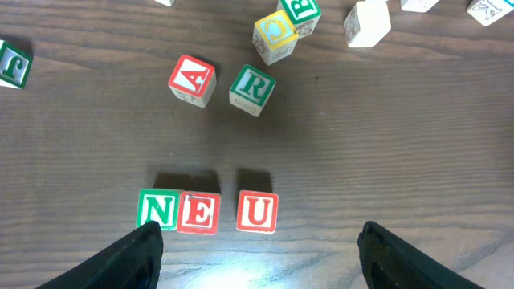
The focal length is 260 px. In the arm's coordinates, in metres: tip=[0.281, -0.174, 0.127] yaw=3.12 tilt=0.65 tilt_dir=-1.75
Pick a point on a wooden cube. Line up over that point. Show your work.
Wooden cube: at (258, 208)
Going straight down, the gripper lands at: (240, 213)
Offset right in the image ≈ 0.013 m
Offset up in the image ≈ 0.004 m
Image right, in the arm's axes = (cos(yaw), sin(yaw)) = (cos(3.12), sin(3.12)) = (-1.000, 0.022)
Image up, in the arm's axes = (-sin(yaw), cos(yaw)) = (-0.022, -1.000)
Move = offset right · image right + offset up · image up = 0.013 · (-1.000, 0.022) + 0.004 · (-0.022, -1.000) = (-0.013, -0.004) m
New position = tip + move = (0.281, -0.174) + (-0.013, -0.004) = (0.268, -0.178) m
Length of the move = √((-0.013)² + (-0.004)²) = 0.014 m
Lined up to begin with (within 0.02 m)? 0.014 < 0.02, so yes
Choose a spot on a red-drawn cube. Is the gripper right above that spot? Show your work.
Red-drawn cube: at (201, 204)
Going straight down, the gripper lands at: (240, 213)
Offset right in the image ≈ -0.030 m
Offset up in the image ≈ 0.007 m
Image right, in the arm's axes = (cos(yaw), sin(yaw)) = (cos(3.12), sin(3.12)) = (-1.000, 0.022)
Image up, in the arm's axes = (-sin(yaw), cos(yaw)) = (-0.022, -1.000)
Move = offset right · image right + offset up · image up = -0.030 · (-1.000, 0.022) + 0.007 · (-0.022, -1.000) = (0.030, -0.008) m
New position = tip + move = (0.281, -0.174) + (0.030, -0.008) = (0.311, -0.182) m
Length of the move = √(0.030² + (-0.008)²) = 0.031 m
Lined up (within 0.02 m)? 0.031 ≥ 0.02, so no
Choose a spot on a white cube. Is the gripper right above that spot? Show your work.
White cube: at (366, 21)
Going straight down, the gripper lands at: (240, 213)
Offset right in the image ≈ 0.109 m
Offset up in the image ≈ 0.169 m
Image right, in the arm's axes = (cos(yaw), sin(yaw)) = (cos(3.12), sin(3.12)) = (-1.000, 0.022)
Image up, in the arm's axes = (-sin(yaw), cos(yaw)) = (-0.022, -1.000)
Move = offset right · image right + offset up · image up = 0.109 · (-1.000, 0.022) + 0.169 · (-0.022, -1.000) = (-0.113, -0.167) m
New position = tip + move = (0.281, -0.174) + (-0.113, -0.167) = (0.168, -0.341) m
Length of the move = √((-0.113)² + (-0.167)²) = 0.202 m
Lined up (within 0.02 m)? 0.202 ≥ 0.02, so no
